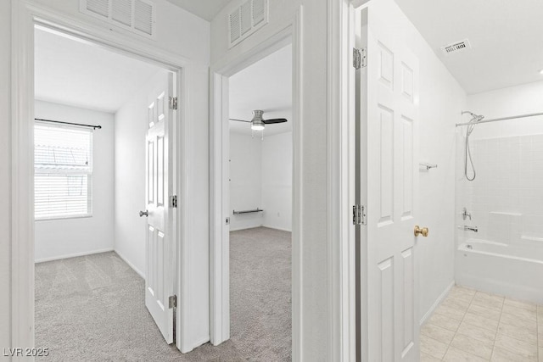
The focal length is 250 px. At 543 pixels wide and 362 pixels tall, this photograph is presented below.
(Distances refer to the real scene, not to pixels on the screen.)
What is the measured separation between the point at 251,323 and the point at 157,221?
4.11 feet

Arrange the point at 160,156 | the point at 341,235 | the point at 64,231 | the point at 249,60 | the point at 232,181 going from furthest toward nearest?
the point at 232,181, the point at 64,231, the point at 160,156, the point at 249,60, the point at 341,235

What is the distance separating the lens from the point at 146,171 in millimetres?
2469

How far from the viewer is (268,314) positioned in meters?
2.45

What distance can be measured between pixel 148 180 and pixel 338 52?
2045 mm

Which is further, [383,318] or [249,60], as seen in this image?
[249,60]

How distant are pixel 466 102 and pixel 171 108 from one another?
13.1 ft

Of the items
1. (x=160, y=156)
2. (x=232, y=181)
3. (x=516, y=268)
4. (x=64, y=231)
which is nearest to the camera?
(x=160, y=156)

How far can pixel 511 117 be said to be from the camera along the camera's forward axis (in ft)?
9.64

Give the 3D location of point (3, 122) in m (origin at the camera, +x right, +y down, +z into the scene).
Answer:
(-1.25, -0.27, 1.18)

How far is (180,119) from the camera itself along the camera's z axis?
1.87m

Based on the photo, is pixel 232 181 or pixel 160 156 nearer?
pixel 160 156

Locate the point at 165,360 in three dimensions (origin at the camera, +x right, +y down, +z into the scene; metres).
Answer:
(-0.76, 1.29, 1.80)

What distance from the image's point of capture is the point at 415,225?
1.64 metres

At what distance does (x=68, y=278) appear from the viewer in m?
3.37

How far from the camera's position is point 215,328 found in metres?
1.96

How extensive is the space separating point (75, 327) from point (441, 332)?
3.23m

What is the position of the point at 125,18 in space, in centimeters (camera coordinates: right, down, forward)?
(-92, -103, 159)

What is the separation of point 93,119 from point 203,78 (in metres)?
3.64

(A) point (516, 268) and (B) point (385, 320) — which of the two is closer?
(B) point (385, 320)

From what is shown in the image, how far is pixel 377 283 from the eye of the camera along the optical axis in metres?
1.24

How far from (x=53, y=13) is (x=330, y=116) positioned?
1550 mm

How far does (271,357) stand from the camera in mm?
1845
